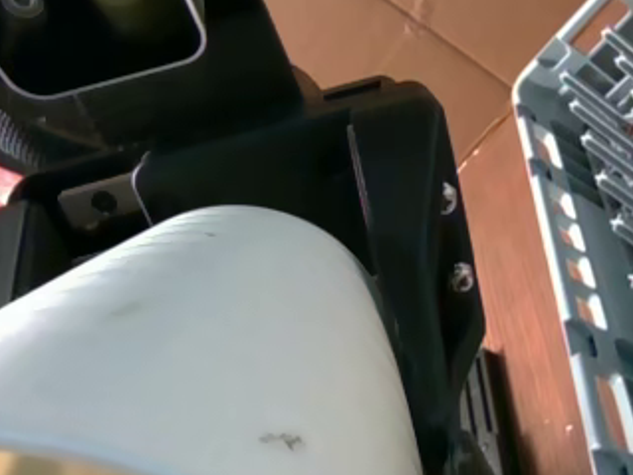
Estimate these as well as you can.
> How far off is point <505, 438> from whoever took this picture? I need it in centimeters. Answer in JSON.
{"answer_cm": 54.7}
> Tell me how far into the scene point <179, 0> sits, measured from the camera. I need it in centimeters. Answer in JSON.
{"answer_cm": 13.4}
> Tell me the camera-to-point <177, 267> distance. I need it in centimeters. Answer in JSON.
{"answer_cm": 10.1}
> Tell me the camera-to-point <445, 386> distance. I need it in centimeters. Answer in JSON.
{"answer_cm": 11.2}
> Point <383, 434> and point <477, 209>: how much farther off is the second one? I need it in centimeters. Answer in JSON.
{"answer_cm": 69.8}
